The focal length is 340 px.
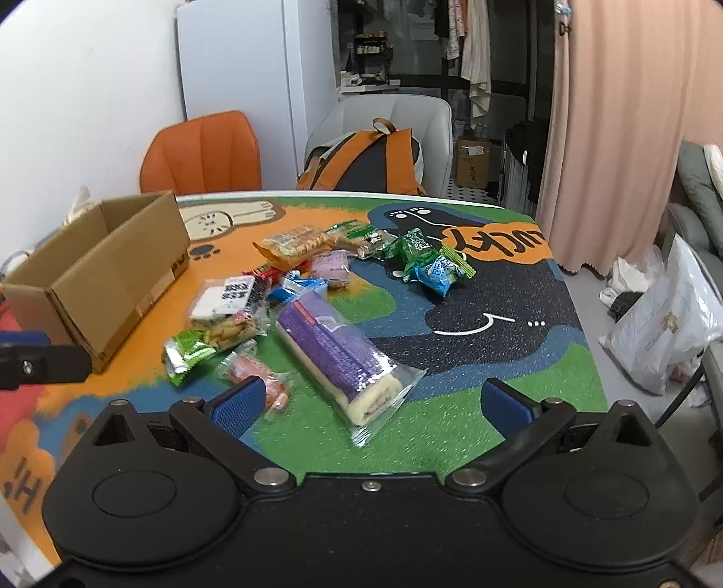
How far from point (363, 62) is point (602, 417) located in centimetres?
336.1

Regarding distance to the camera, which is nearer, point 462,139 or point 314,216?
point 314,216

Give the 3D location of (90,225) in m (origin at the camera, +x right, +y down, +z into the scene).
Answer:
(-0.379, -0.098, 0.332)

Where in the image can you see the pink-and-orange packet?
[258,373]

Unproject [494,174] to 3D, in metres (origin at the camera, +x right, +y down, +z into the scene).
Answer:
(1.089, -1.084, 2.697)

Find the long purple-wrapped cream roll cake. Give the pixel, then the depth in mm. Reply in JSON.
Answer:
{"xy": [339, 353], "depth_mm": 214}

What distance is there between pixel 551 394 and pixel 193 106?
1438mm

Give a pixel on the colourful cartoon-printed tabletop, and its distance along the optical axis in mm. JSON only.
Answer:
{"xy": [497, 326], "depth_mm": 279}

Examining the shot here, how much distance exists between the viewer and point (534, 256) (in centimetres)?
37.4

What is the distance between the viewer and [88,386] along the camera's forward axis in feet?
0.729

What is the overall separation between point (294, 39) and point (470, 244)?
101.3cm

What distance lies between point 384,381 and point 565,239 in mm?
1665

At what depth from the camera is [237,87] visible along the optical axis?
995mm

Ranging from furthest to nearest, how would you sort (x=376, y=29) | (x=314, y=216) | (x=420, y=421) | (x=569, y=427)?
(x=376, y=29), (x=314, y=216), (x=420, y=421), (x=569, y=427)

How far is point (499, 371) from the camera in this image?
0.779 ft

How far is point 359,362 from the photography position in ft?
0.678

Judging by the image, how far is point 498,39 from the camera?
2.213 m

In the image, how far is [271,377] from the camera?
210 mm

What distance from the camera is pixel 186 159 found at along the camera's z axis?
102.7 centimetres
